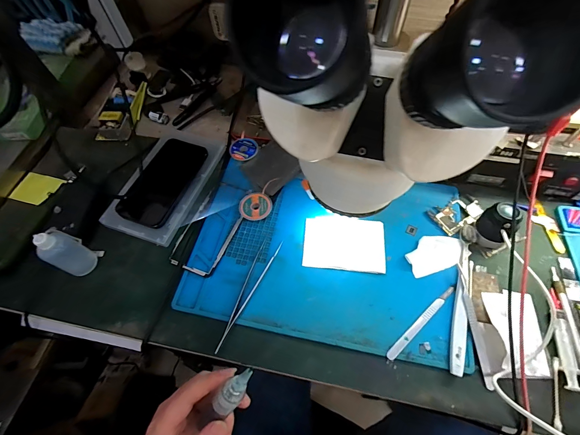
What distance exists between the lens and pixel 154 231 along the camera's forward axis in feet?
1.295

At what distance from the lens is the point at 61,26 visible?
480 mm

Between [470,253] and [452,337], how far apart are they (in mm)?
114

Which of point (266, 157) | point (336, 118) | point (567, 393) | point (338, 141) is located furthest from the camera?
point (266, 157)

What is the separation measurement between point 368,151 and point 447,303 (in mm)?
253

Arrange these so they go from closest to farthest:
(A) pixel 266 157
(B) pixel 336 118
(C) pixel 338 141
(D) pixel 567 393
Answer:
(B) pixel 336 118, (C) pixel 338 141, (D) pixel 567 393, (A) pixel 266 157

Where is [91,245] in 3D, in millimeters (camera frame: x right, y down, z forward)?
(-272, 38, 400)

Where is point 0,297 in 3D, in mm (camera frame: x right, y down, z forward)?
(-374, 104, 379)

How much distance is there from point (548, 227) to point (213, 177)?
476 millimetres

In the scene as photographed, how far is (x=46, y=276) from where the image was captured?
0.403 meters

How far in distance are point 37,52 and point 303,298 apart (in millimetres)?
505

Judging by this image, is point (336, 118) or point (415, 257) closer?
point (336, 118)

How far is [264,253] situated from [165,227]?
0.141m

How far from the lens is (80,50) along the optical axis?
542 mm

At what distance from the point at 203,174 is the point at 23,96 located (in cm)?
26.9

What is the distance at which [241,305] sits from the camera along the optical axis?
0.351m

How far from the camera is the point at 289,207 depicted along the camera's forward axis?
422mm

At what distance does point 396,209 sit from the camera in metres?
0.419

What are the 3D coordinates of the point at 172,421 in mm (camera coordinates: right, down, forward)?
(-103, 180, 258)

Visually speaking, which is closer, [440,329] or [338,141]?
[338,141]

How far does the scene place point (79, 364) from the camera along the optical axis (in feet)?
2.550

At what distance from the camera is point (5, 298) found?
1.250ft
